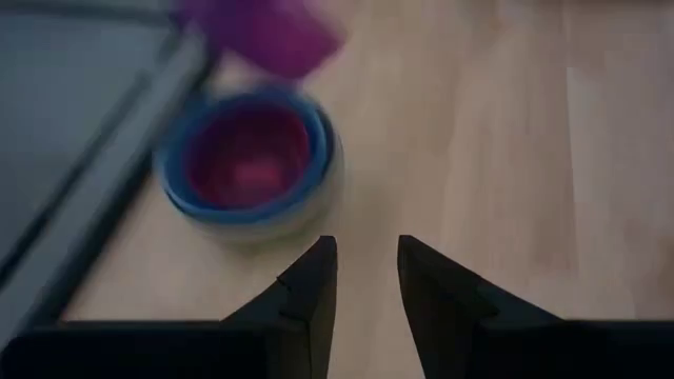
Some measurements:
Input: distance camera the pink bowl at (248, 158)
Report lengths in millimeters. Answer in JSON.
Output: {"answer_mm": 354}
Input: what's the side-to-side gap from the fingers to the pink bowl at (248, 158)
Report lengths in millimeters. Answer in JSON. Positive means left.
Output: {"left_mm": 106}
